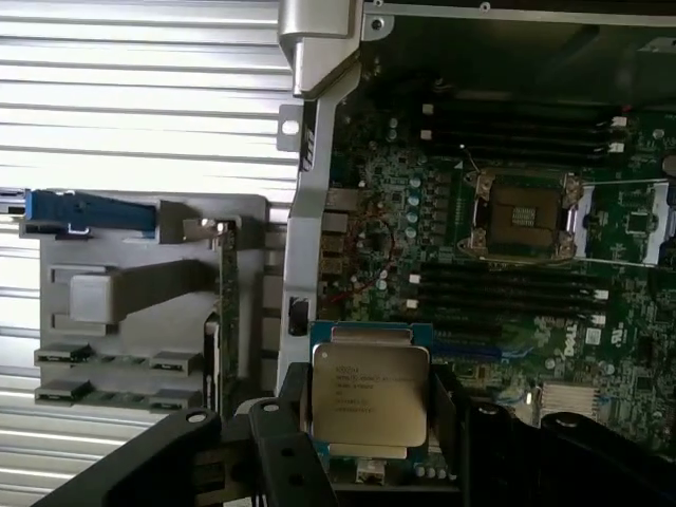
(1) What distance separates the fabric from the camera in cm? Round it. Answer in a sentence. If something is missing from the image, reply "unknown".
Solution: unknown
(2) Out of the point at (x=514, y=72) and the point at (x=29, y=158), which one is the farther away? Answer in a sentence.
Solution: Between the point at (x=29, y=158) and the point at (x=514, y=72), the one that lies farther from the camera is the point at (x=29, y=158).
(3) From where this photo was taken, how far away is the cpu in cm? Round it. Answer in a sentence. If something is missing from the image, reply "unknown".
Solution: The camera is separated from the cpu by 13 cm.
